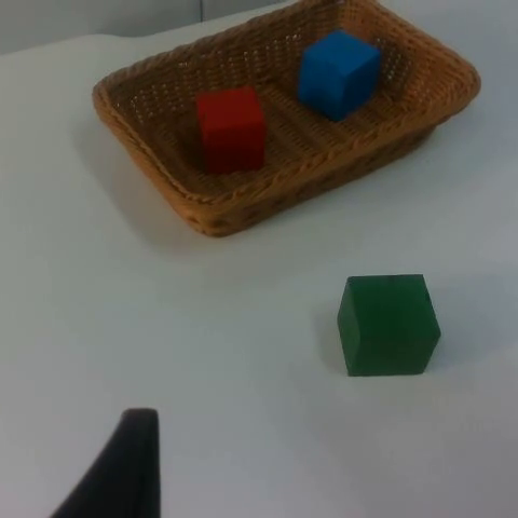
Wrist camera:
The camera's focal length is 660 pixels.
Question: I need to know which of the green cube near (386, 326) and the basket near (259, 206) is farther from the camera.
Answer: basket

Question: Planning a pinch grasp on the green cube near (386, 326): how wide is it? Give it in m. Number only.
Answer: 0.068

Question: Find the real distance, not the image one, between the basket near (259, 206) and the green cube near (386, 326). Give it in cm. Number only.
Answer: 14.5

